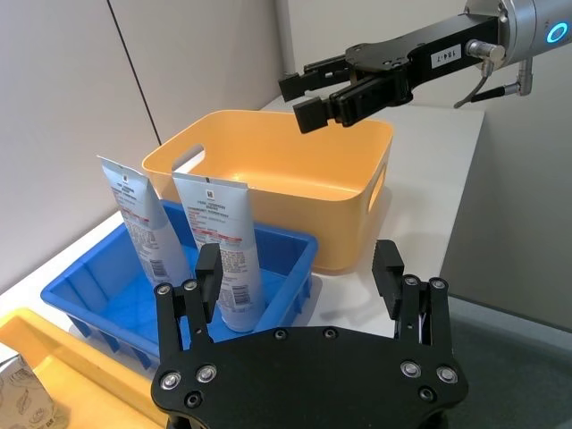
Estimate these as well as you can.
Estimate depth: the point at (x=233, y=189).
27.8cm
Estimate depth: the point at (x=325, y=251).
40.2cm
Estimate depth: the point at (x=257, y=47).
84.8cm
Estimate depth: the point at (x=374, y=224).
50.7cm
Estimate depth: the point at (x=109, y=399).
33.8cm
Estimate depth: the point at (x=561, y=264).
93.5cm
